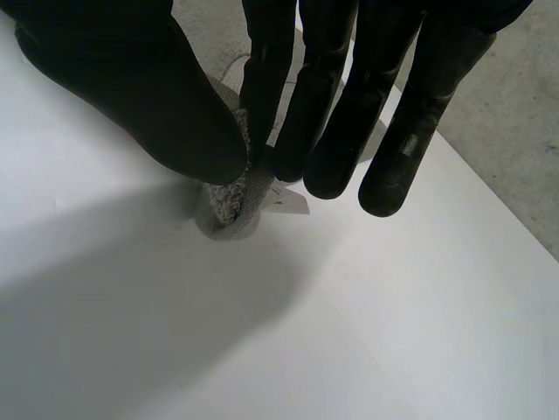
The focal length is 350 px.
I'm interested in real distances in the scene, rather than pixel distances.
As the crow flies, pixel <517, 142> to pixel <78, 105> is 65 centimeters.
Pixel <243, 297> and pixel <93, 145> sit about 10 centimeters from each other.
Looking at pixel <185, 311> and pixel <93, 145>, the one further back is pixel <93, 145>.
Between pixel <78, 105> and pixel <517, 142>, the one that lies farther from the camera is pixel <517, 142>.
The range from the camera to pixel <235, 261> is 17 centimeters.
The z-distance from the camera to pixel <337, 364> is 17 centimeters.
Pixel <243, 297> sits 16 centimeters from the camera.
